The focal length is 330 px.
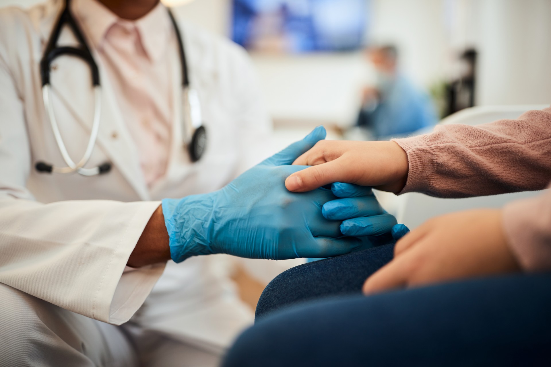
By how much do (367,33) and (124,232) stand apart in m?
3.43

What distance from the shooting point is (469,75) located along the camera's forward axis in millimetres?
2004

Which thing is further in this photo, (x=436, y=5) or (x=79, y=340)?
(x=436, y=5)

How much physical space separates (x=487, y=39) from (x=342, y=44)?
66.5 inches

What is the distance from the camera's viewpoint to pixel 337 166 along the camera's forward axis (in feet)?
1.70

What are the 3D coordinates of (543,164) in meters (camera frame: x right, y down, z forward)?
(0.41, -0.03, 0.50)

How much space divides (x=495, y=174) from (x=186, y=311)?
0.80m

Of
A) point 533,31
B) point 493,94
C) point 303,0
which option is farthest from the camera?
point 303,0

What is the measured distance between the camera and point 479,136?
53 centimetres

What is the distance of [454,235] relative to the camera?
32cm

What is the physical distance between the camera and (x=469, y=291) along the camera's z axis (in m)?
0.27

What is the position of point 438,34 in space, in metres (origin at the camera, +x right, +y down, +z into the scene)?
(1.79, -1.64, 3.64)

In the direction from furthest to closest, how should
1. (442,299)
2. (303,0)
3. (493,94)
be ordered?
(303,0)
(493,94)
(442,299)

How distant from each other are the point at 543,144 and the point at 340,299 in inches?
16.8

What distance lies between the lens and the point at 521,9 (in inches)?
61.3

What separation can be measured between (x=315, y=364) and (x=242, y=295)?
1.52m

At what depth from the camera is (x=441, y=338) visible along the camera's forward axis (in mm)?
254

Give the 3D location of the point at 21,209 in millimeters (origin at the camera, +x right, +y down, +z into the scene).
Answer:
(-446, 46, 583)

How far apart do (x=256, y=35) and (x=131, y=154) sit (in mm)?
2899

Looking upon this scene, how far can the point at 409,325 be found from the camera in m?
0.26

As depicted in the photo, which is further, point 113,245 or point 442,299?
point 113,245

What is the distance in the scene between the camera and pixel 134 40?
3.08ft

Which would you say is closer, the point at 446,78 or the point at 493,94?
the point at 493,94
